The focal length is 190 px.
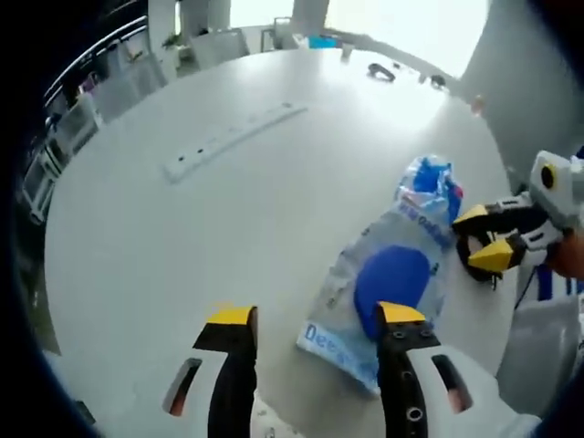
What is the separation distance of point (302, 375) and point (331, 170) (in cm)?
24.9

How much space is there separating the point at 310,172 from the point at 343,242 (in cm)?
10.5

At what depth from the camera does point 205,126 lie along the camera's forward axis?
28.7 cm

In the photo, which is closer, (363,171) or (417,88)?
(363,171)

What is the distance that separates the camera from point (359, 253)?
0.620 ft

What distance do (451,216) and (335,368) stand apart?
261 mm

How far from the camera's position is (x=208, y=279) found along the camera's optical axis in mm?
170

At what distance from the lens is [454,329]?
0.167 m

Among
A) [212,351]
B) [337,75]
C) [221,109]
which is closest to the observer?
[212,351]

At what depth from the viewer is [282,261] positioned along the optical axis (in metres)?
0.190

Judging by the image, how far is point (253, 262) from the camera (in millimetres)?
186

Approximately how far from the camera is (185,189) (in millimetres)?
217

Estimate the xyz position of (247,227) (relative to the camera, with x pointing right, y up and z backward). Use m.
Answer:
(-0.068, -0.003, -0.203)

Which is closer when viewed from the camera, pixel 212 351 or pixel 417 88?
pixel 212 351

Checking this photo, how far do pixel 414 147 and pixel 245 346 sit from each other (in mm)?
416

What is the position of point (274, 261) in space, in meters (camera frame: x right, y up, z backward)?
(-0.036, -0.036, -0.189)

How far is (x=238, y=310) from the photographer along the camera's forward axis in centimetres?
9.4

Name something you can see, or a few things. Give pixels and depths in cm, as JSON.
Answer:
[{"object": "blue tissue pack", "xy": [429, 182], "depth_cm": 26.4}, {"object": "white round table", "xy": [182, 237], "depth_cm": 18.6}, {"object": "blue disc", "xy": [392, 278], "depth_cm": 18.0}, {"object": "long white power strip", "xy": [232, 136], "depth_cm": 27.6}]
